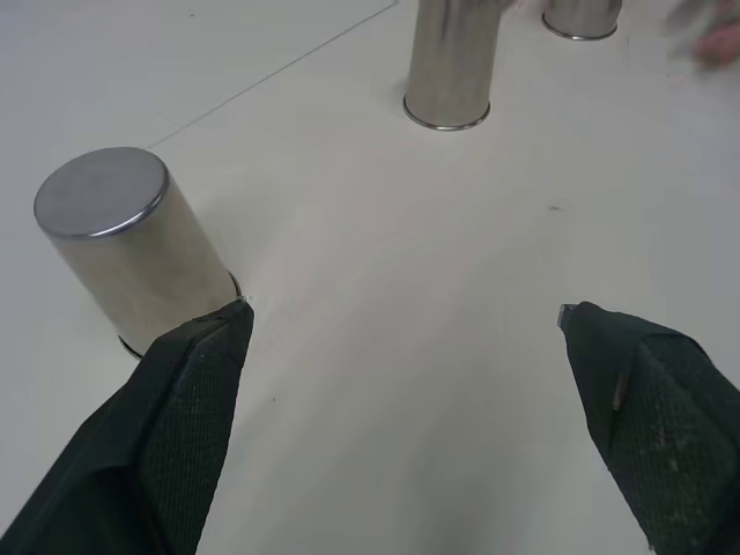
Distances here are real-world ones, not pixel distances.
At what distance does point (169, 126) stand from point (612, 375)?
0.313m

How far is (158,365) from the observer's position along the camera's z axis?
0.069m

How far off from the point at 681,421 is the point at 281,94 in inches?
12.57

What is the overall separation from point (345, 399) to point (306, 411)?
0.054 ft

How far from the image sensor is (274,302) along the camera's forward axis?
0.226 m

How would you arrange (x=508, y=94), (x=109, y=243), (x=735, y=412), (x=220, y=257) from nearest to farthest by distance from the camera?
(x=735, y=412), (x=109, y=243), (x=220, y=257), (x=508, y=94)

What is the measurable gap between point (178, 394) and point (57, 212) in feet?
0.422

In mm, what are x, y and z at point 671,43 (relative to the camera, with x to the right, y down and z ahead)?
(234, -184, 350)

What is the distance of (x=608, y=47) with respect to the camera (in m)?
0.349

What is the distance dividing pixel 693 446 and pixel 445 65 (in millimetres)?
257

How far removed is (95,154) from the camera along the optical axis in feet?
0.566

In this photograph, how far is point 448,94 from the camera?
28.3 cm

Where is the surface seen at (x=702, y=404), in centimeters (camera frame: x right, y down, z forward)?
(4.5, 1.7, 6.1)

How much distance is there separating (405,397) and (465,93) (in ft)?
0.648

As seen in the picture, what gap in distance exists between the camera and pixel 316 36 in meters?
0.365

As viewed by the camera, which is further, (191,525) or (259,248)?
(259,248)

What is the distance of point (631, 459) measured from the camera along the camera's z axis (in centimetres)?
7.3

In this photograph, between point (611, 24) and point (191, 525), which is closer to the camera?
point (191, 525)

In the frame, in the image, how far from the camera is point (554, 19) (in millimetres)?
360

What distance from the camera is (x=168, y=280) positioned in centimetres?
18.3

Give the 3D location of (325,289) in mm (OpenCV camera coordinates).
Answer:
(-22, 5, 229)

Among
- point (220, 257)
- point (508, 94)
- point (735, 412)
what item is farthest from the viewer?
point (508, 94)
